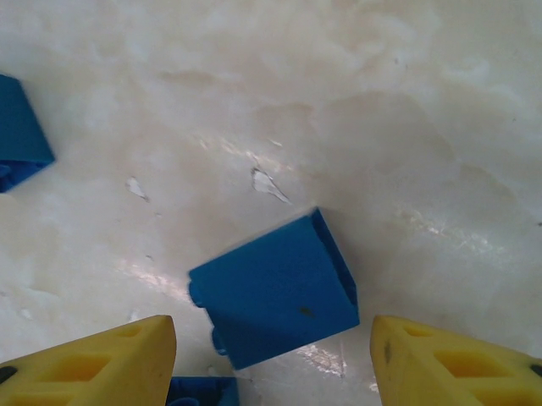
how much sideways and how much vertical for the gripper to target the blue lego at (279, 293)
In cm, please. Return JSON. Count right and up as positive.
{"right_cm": 0.2, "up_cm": 1.2}
